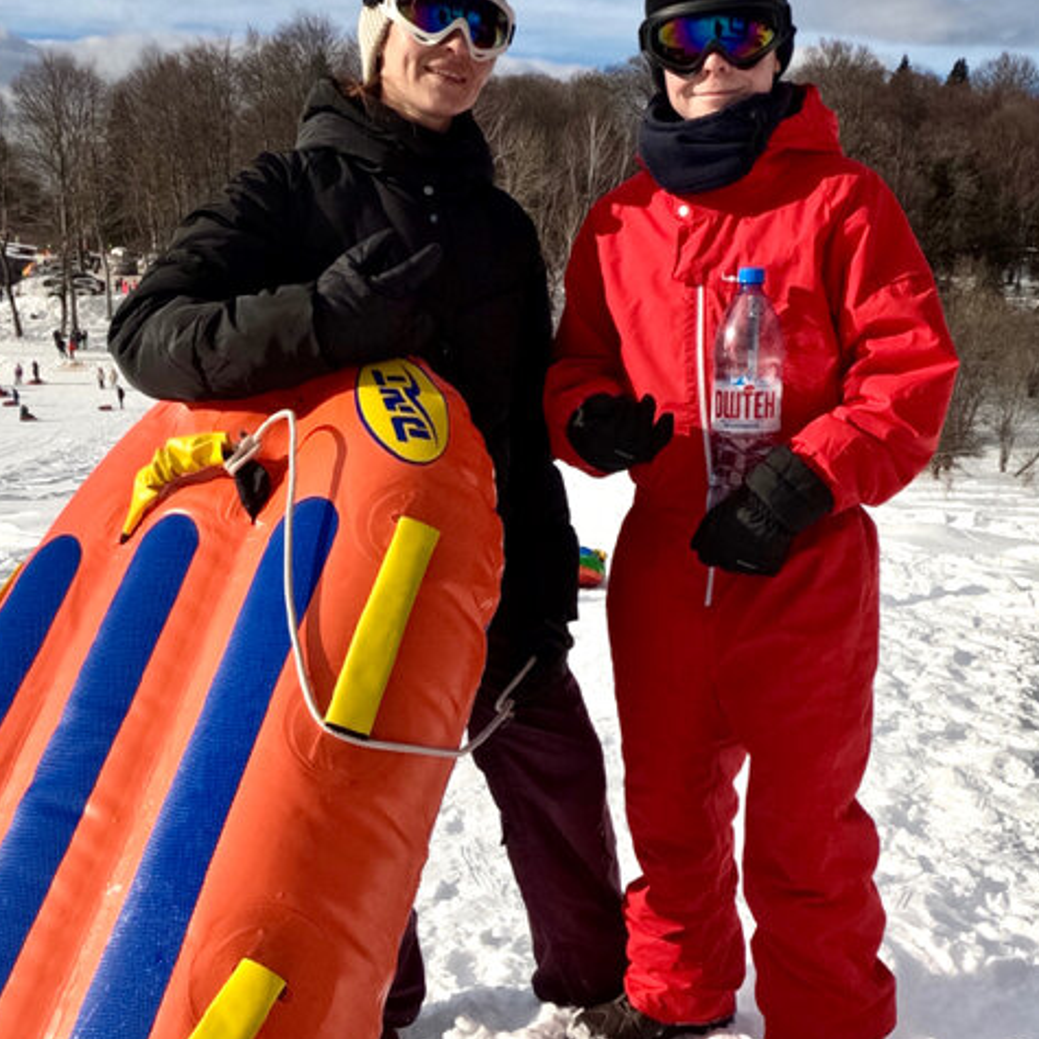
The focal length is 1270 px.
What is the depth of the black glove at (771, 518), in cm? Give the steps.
Opposite edges: (804, 458), (711, 567)
True span ≈ 25.2 cm
Span in the image = √((804 − 711)² + (567 − 458)²) = 143 px
Distance from the camera = focal length × true span ÷ span in the image = 1270 × 25.2 ÷ 143 = 223.8 cm
